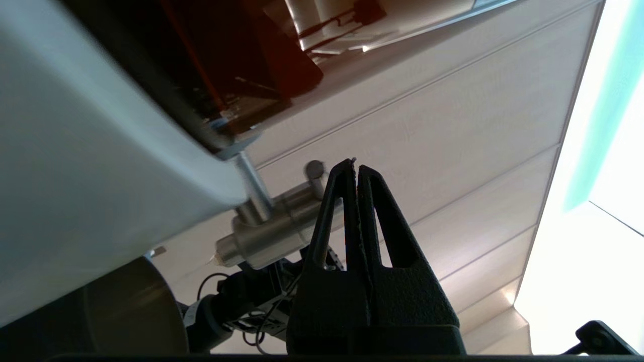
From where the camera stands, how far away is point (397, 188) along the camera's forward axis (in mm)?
1363

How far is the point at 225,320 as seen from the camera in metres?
0.494

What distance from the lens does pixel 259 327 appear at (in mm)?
493
